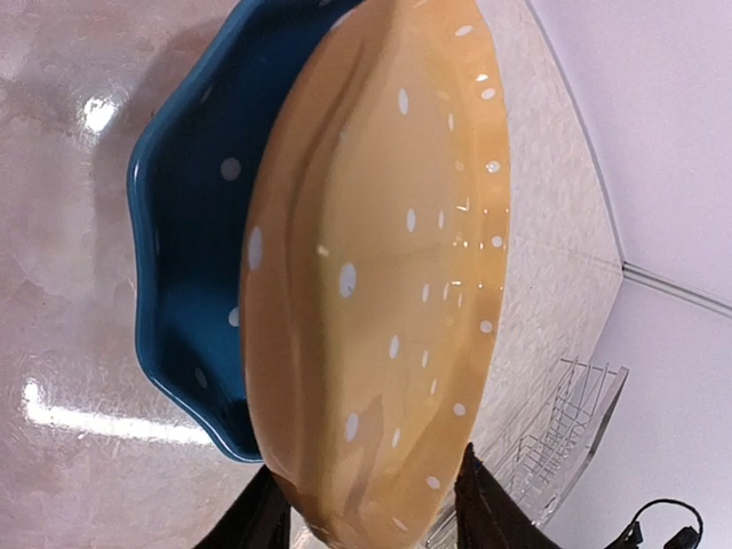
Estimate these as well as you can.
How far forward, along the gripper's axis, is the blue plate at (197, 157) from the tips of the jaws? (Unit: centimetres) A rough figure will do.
4 centimetres.
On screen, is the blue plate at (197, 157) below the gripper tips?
No.
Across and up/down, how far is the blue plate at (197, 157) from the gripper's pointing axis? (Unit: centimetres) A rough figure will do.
Left: 4 centimetres, then up: 7 centimetres.
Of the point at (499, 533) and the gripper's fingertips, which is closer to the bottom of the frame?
The point at (499, 533).
